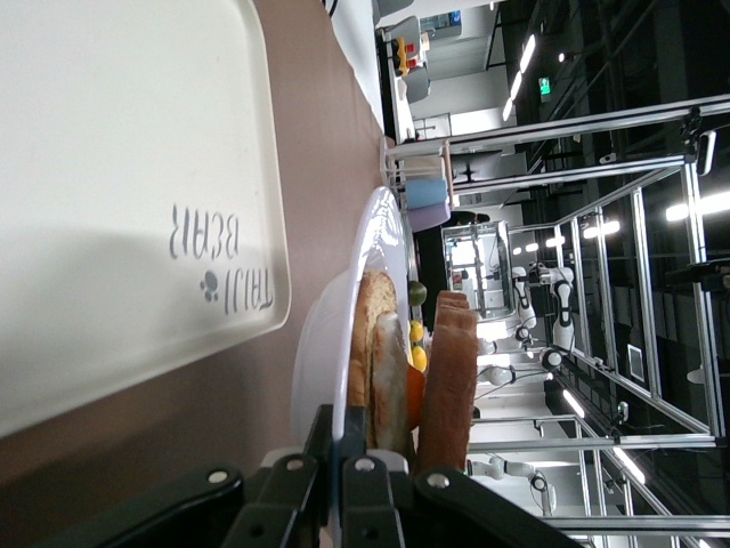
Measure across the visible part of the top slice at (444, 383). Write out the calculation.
Actual size ≈ 1.8 cm
Opposite edges: (427, 381), (475, 388)
Size in pixels = √((475 - 427)² + (388 - 381)²) = 49 px
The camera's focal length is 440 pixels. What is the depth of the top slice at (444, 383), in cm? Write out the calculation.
Depth = focal length × actual size / size in pixels = 440 × 1.8 / 49 = 16.2 cm
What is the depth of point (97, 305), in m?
0.182
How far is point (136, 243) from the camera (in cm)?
20.9
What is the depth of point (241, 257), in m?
0.314
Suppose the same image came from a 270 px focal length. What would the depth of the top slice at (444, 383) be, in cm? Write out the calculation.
Depth = focal length × actual size / size in pixels = 270 × 1.8 / 49 = 9.9 cm
